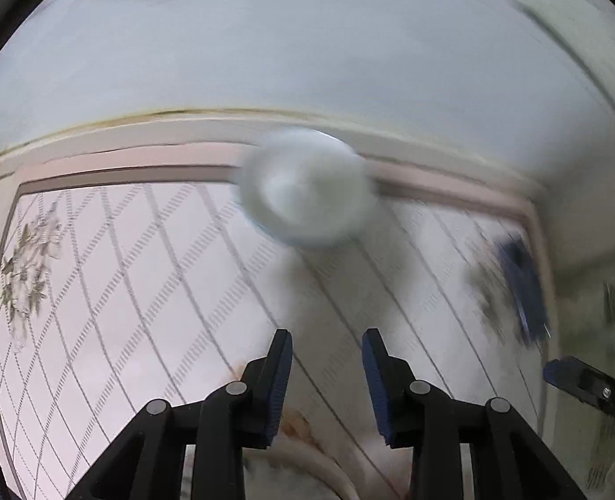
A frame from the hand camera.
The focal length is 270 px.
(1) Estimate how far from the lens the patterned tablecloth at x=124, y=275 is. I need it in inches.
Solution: 8.8 in from the camera.
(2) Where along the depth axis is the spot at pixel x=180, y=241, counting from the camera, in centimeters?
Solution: 24.4 cm.
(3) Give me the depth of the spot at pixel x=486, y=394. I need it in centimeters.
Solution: Somewhere near 23.8 cm.
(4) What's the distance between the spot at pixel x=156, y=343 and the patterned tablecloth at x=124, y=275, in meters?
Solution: Around 0.074 m, point to point.
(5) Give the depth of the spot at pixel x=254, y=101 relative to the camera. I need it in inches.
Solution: It's 10.1 in away.
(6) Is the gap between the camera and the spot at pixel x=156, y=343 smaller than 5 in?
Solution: Nope
